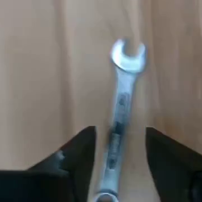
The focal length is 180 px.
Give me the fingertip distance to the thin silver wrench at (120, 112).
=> 16 millimeters
